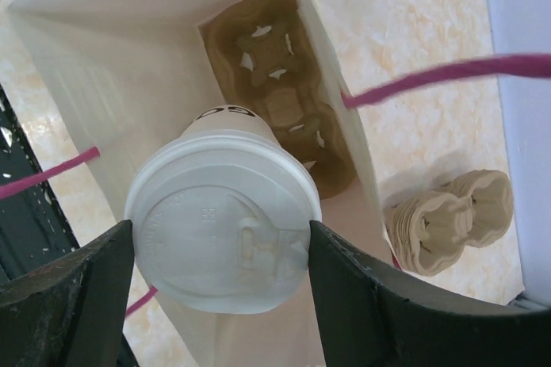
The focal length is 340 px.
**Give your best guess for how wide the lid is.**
Edge to edge, the lid spans 0.074 m.

